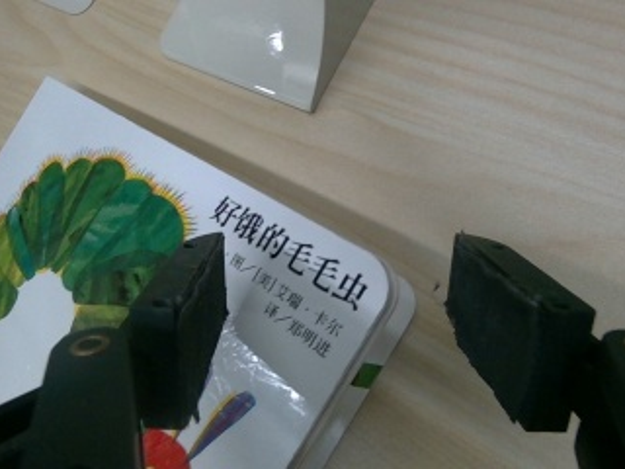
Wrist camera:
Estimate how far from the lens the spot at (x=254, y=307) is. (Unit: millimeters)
95 millimetres
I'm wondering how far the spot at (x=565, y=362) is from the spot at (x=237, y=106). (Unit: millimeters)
146 millimetres
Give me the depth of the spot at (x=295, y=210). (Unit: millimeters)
158 millimetres
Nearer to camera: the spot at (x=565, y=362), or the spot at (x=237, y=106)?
the spot at (x=565, y=362)
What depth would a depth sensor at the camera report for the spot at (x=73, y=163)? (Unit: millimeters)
164 millimetres
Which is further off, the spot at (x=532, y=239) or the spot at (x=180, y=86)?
the spot at (x=180, y=86)
